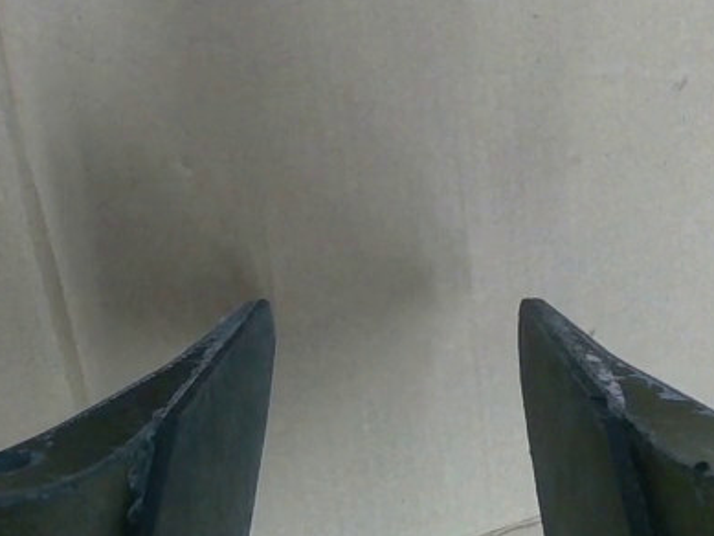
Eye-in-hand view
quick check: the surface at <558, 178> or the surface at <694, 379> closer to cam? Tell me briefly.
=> The surface at <558, 178> is nearer.
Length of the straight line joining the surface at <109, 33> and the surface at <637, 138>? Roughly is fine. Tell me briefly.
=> Around 12 centimetres.
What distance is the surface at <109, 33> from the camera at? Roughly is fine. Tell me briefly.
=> Looks like 13 centimetres.
